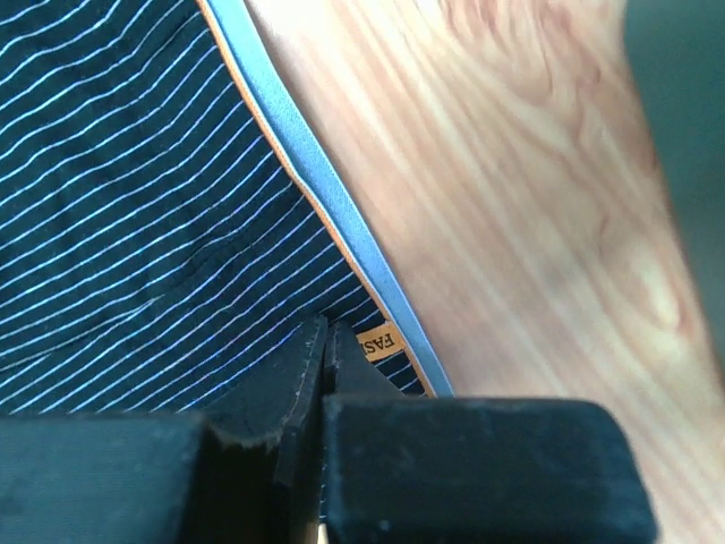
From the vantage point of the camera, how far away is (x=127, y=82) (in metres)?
0.127

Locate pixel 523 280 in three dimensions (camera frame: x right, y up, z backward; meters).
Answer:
(0.049, -0.003, -0.149)

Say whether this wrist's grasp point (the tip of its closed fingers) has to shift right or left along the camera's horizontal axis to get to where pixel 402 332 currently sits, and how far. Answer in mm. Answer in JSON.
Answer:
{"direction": "right", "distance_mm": 23}

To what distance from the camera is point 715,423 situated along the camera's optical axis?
6.65 inches

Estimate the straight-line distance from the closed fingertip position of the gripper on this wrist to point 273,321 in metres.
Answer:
0.018

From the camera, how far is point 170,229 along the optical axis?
0.142m

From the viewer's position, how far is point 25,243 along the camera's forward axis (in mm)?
140

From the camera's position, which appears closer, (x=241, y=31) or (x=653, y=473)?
(x=241, y=31)

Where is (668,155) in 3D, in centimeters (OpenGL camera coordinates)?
(8.3, 3.2, -13.3)

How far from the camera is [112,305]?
5.88 inches

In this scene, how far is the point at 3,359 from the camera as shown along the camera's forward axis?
6.10 inches

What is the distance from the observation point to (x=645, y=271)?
14.8 cm

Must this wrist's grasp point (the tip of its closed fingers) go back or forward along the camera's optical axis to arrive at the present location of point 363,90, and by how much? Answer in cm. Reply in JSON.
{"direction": "back", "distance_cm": 2.0}

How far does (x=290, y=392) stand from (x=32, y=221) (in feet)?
0.342

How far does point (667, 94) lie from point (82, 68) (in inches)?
5.99

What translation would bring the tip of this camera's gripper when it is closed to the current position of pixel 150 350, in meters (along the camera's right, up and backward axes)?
(-0.058, -0.008, -0.006)

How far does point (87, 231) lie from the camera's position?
14.0cm

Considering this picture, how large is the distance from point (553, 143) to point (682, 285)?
6.2 centimetres

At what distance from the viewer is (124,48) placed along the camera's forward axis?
0.407 ft

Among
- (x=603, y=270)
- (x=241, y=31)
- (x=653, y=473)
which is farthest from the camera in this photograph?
(x=653, y=473)

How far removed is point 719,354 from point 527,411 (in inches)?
6.38

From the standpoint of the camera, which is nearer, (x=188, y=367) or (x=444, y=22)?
(x=444, y=22)

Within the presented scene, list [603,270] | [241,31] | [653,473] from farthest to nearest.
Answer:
[653,473] > [603,270] > [241,31]

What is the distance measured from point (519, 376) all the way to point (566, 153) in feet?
0.237

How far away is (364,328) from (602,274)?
0.074 meters

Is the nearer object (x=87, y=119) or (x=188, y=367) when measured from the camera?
(x=87, y=119)

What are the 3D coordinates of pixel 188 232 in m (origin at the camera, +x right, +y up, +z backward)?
(-0.052, 0.012, -0.142)
